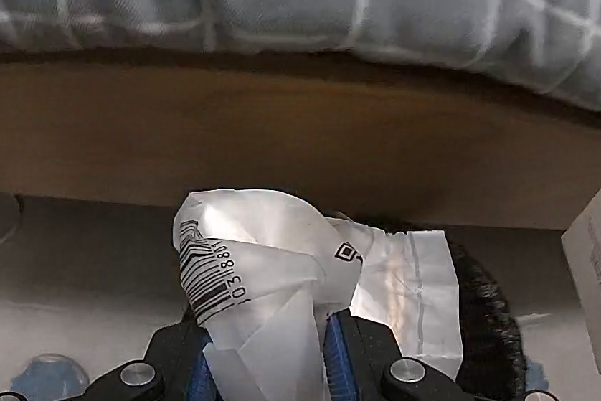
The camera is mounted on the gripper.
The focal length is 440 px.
Q: will need to grip the barcode, how wide is it
Answer in inches. Digits only.
A: 0.5
Q: How far does the barcode lie from the point of view of this shot, in inches? Digits only.
A: 3.8
